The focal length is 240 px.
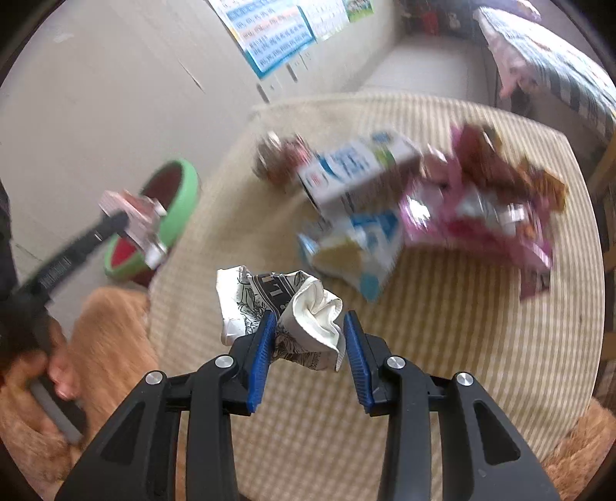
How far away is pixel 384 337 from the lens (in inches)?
6.72

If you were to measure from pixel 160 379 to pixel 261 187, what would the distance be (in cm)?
25.6

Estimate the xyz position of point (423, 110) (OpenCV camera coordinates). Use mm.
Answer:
(156, -202, 247)

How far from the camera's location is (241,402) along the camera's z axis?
62 millimetres

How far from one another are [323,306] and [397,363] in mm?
51

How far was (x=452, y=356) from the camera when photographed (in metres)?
0.145

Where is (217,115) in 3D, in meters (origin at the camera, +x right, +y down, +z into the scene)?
(-0.265, -0.418, 0.559)

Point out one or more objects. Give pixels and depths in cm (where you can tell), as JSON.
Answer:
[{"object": "pink carton", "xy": [134, 219], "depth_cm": 16.5}, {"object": "bin", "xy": [173, 216], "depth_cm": 28.5}, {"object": "crumpled white printed paper", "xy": [285, 308]}, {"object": "checked table", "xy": [442, 339], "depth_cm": 15.3}]

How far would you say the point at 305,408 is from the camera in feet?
0.550

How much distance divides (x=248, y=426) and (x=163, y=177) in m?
0.456

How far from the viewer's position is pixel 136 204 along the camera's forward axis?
0.169 m

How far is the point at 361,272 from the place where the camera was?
0.564 feet

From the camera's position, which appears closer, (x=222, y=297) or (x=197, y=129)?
(x=222, y=297)

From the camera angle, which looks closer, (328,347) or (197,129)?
(328,347)

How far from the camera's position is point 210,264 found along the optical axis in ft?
0.860

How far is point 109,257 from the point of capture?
0.332m

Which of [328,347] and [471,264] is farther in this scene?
[471,264]

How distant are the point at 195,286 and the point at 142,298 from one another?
97mm
